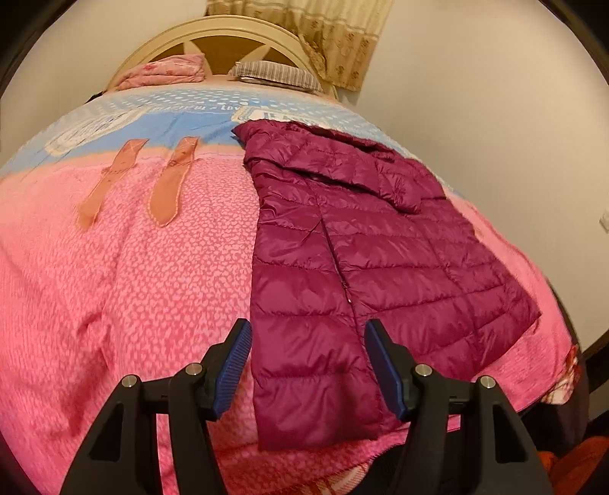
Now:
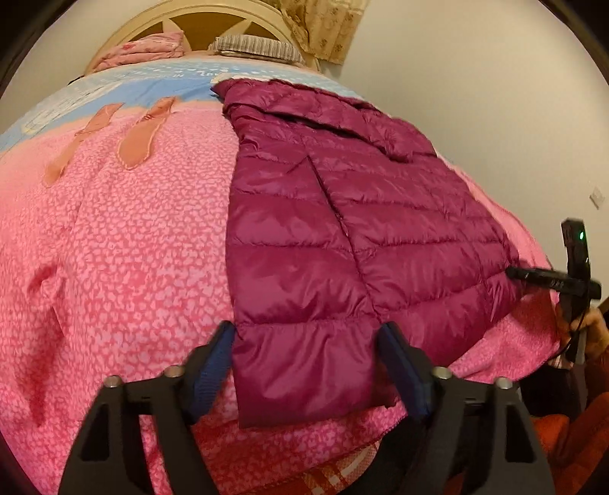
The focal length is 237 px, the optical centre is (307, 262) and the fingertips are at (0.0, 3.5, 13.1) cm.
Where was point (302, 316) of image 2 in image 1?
[309, 372]
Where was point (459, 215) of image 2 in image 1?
[460, 266]
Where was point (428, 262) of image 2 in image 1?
[420, 322]
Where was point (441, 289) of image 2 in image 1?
[429, 346]
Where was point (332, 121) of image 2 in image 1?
[345, 176]
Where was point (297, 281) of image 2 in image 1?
[305, 344]
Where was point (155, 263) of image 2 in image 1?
[192, 323]
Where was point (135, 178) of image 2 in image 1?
[167, 238]
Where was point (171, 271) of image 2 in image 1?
[205, 330]
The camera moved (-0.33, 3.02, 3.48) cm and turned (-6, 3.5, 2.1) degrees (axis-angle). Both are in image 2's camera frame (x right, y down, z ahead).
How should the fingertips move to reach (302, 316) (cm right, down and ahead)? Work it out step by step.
In image 1: (309, 372)
Lens distortion: too large to triangulate
Depth by eye ≈ 11.6 cm
Right of the camera = (x − centre x) × depth ÷ focal length = (302 − 307) × 11.6 ÷ 237 = -0.2 cm
Down from the camera = (y − centre y) × depth ÷ focal length = (316 − 262) × 11.6 ÷ 237 = 2.6 cm
Offset = (right, down, depth) − fingertips = (-0.2, 2.6, 11.6) − (0.0, 3.5, 13.1) = (-0.2, -0.9, -1.5) cm
Between the fingers? maybe
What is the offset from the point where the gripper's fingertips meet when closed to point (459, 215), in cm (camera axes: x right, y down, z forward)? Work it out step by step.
In image 1: (460, 266)
Lens distortion: too large to triangulate
Depth by eye ≈ 25.9 cm
Right of the camera ≈ 19.9 cm
Down from the camera ≈ -6.1 cm
Offset = (right, down, depth) − fingertips = (19.9, -6.1, 25.9) − (0.0, 3.5, 13.1) = (19.9, -9.6, 12.8) cm
Between the fingers? no
